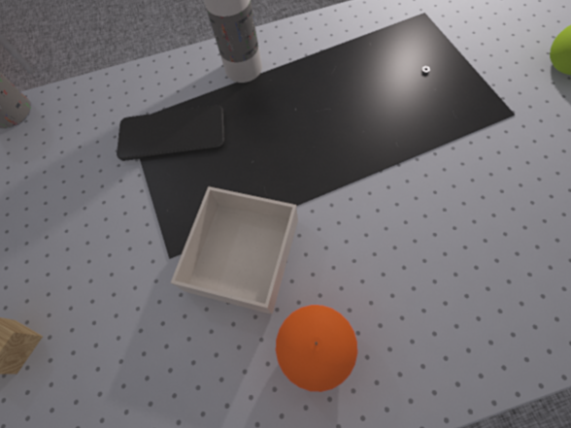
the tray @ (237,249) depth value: 45.4 cm.
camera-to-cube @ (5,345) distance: 38.9 cm.
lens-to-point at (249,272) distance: 44.1 cm.
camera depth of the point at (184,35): 155.6 cm.
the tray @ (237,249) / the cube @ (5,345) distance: 26.4 cm.
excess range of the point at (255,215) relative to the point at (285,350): 12.8 cm.
